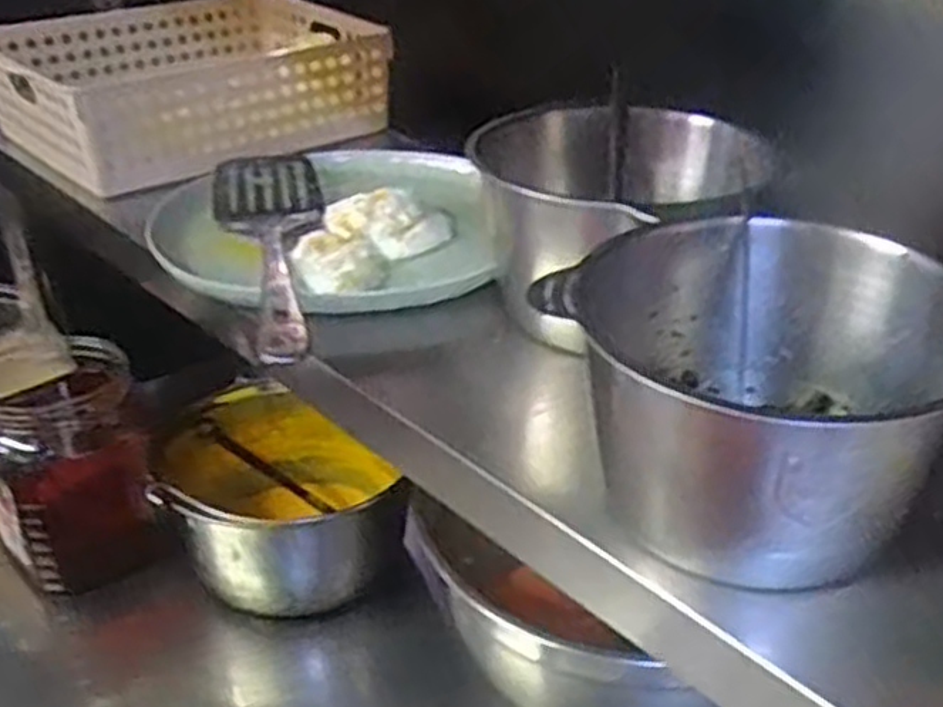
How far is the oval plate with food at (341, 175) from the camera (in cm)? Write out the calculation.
Edge pixels: (144, 231), (493, 231)
Physical size ≈ 24.6 cm
Size in pixels = 493 - 144 = 349 px
Focal length ≈ 1020 px
Depth = focal length × physical size / size in pixels = 1020 × 24.6 / 349 = 71.9 cm
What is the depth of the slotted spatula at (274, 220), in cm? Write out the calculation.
Edge pixels: (267, 156), (267, 365)
Physical size ≈ 13.9 cm
Size in pixels = 365 - 156 = 209 px
Depth = focal length × physical size / size in pixels = 1020 × 13.9 / 209 = 67.8 cm
